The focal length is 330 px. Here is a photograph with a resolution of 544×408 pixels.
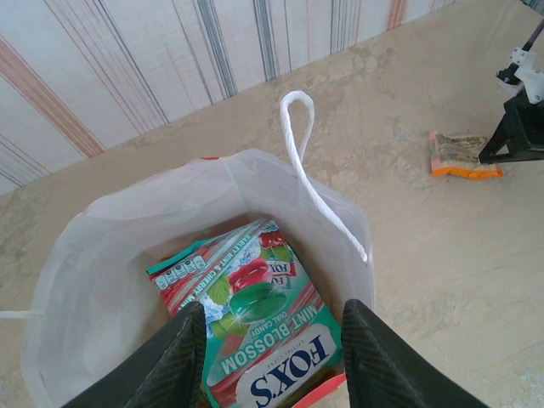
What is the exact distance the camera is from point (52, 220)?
21.39 inches

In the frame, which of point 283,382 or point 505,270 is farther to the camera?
point 505,270

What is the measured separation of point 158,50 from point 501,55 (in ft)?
1.939

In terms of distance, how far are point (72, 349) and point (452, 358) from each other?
396 millimetres

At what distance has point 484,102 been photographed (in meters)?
0.547

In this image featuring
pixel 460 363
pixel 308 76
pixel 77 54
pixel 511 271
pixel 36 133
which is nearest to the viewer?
pixel 460 363

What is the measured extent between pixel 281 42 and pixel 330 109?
0.470ft

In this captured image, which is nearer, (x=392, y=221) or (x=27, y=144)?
(x=392, y=221)

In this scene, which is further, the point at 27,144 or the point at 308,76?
the point at 308,76

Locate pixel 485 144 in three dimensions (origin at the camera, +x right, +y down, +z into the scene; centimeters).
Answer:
(32.8, -8.6, 49.6)

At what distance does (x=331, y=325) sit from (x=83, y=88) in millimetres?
478

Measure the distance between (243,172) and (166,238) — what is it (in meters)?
0.112

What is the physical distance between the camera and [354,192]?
1.643 ft

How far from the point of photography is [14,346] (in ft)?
1.494

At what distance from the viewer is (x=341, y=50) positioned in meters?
0.642

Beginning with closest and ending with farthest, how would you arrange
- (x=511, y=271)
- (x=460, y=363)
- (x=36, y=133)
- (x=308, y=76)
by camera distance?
(x=460, y=363)
(x=511, y=271)
(x=36, y=133)
(x=308, y=76)

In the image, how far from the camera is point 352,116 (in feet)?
1.858

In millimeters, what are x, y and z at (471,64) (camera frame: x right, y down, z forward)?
(364, -247, 588)

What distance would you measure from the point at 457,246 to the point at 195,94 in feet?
1.576

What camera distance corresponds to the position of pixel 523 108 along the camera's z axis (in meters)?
0.393

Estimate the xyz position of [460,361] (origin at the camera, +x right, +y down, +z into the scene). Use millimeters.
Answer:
(225, 187, 385)

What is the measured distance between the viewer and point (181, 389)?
78mm

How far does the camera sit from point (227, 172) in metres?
0.274
